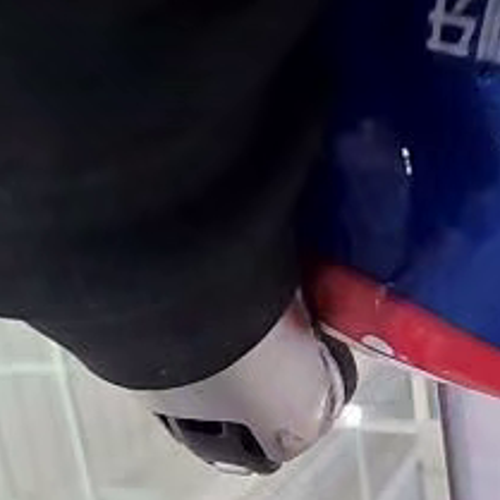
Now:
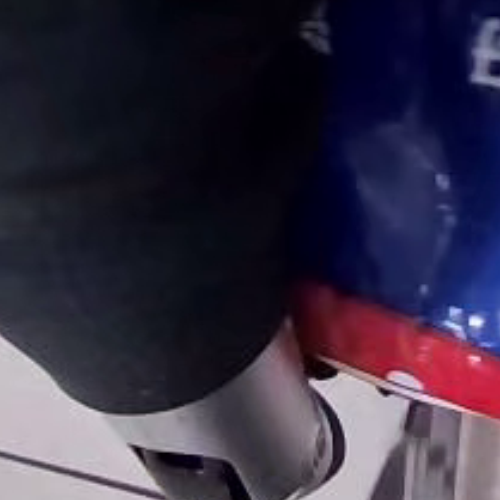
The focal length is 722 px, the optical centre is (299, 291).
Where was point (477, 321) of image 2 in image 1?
moved
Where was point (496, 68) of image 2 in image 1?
moved
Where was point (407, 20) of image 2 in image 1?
moved
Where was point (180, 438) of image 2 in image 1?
on the gripper
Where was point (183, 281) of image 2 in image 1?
on the gripper
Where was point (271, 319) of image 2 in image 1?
on the gripper
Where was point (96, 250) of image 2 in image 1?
on the gripper
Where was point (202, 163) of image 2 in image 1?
on the gripper
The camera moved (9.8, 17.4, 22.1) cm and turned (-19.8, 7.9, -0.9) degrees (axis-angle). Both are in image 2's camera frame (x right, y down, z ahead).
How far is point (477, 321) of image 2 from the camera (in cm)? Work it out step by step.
Match in image 1: it moved, so can't triangulate
Estimated depth ≈ 8.4 cm
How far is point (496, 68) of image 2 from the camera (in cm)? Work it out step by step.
Match in image 1: it moved, so can't triangulate
Estimated depth ≈ 7.3 cm
